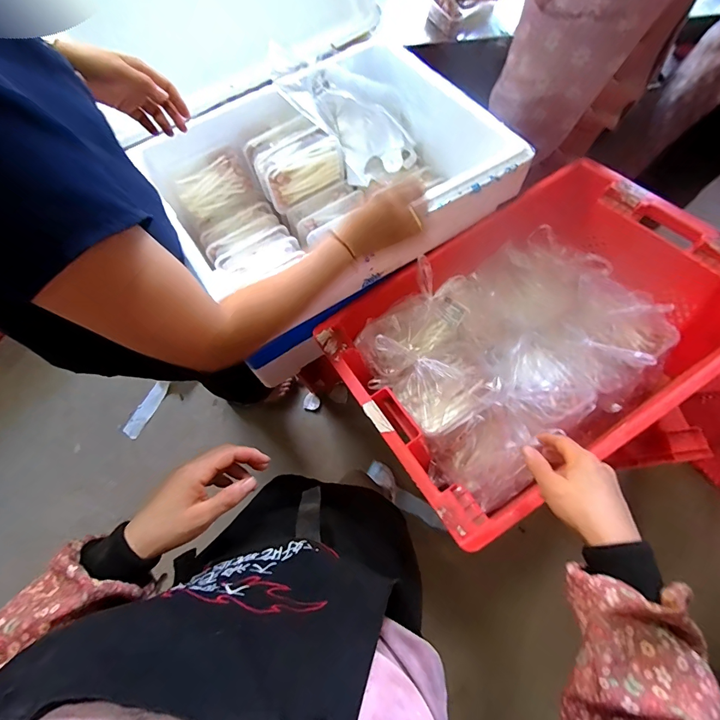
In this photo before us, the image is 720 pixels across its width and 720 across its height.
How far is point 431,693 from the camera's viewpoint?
13.76 inches

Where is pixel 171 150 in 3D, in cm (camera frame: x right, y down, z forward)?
(-35.4, -39.2, 71.7)

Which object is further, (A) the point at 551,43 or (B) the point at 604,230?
(B) the point at 604,230

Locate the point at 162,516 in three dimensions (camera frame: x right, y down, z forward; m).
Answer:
(-0.183, 0.145, 0.354)

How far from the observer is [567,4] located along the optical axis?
0.575 meters

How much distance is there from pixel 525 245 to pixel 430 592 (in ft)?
3.832

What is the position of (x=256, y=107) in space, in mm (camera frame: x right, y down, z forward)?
(-202, -491, 743)

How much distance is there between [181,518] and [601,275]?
2.569ft

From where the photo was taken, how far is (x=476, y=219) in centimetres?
69.3

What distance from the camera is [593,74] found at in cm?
60.7

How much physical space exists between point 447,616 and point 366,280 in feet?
3.875

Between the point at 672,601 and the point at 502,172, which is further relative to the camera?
the point at 502,172

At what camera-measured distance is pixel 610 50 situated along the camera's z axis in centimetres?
57.8

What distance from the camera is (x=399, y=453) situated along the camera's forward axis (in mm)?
541

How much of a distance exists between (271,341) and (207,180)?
1.255ft

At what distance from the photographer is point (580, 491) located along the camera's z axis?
1.156 feet

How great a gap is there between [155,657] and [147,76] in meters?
0.650

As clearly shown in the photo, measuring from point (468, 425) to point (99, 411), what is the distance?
135.3 centimetres

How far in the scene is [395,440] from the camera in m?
0.549

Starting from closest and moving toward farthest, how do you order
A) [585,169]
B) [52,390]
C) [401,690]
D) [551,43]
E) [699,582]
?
1. [401,690]
2. [551,43]
3. [585,169]
4. [699,582]
5. [52,390]

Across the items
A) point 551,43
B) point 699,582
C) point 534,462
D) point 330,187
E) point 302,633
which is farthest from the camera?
point 699,582

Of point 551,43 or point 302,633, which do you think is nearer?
point 302,633

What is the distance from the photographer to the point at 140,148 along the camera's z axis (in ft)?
2.269
